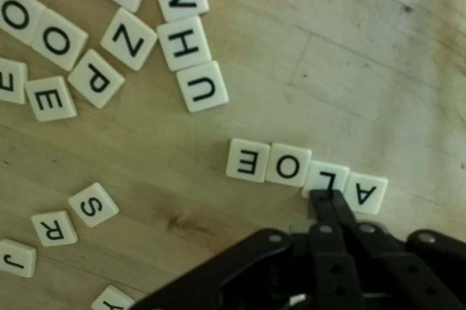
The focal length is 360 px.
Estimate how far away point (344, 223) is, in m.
0.136
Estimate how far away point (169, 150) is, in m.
0.172
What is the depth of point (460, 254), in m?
0.111
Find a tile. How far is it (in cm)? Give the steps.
Location: (180, 34)
Opposite edges: (177, 21), (190, 66)
Size in pixels = √((190 − 177)² + (66 − 21)²) = 47 px
Real size ≈ 1.8 cm
Distance = focal length × real size / size in pixels = 360 × 1.8 / 47 = 13.8 cm
